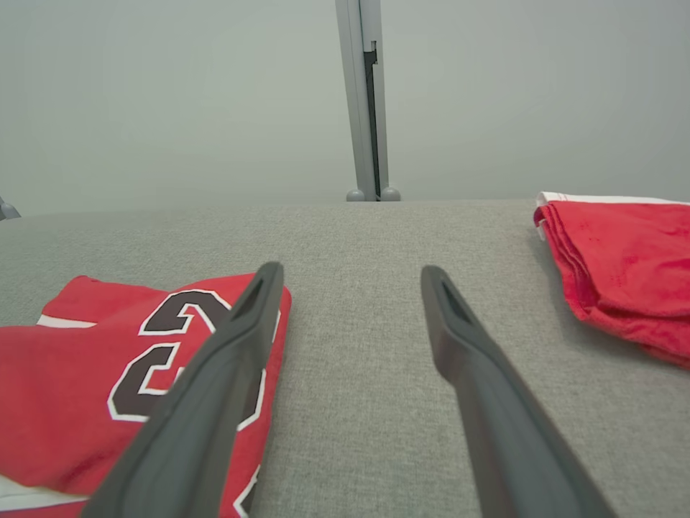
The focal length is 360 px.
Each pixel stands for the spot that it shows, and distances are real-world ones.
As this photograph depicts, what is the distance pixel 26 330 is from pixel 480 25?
0.65 metres

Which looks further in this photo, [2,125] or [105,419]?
[2,125]

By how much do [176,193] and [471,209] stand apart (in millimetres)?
690

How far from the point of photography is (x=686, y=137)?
0.54m

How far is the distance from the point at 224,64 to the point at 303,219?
1.369 feet

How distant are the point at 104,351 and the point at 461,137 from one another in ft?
2.00

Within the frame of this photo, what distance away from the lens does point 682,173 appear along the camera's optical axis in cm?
57.1

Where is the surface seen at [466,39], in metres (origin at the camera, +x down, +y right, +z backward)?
(-0.344, 0.190, -0.534)

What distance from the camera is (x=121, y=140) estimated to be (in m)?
0.76

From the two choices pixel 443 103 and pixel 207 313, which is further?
pixel 443 103

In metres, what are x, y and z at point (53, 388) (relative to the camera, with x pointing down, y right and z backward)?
(0.071, -0.161, -0.194)

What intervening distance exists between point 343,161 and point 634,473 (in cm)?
62.5

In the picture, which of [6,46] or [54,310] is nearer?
[54,310]

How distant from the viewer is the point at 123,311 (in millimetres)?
239

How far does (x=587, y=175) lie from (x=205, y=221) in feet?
2.10

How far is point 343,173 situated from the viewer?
705 millimetres

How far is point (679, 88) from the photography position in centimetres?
50.3

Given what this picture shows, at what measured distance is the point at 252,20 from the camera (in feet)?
1.89

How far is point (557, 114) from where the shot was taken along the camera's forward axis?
1.860ft

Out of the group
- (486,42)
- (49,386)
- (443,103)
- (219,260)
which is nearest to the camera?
(49,386)

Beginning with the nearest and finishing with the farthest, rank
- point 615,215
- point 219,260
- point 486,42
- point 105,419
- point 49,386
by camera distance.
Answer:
point 105,419, point 49,386, point 615,215, point 219,260, point 486,42

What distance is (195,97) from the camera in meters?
0.67

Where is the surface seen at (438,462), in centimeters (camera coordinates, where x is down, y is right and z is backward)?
(9.9, 4.5, -16.9)
